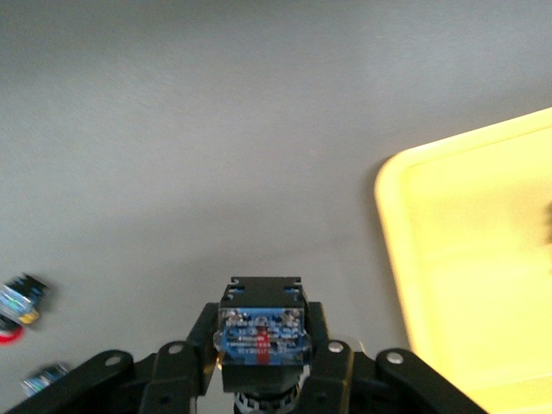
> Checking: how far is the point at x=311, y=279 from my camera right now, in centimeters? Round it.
Its depth is about 37cm.
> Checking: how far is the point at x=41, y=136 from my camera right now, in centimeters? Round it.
Its depth is about 35cm.
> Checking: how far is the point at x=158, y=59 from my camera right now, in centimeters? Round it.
Its depth is about 32cm.
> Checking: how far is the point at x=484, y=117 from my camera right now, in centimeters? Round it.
Its depth is about 31cm.
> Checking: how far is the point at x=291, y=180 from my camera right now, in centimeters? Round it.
Its depth is about 34cm.
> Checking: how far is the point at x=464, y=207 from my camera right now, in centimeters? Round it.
Its depth is about 34cm.
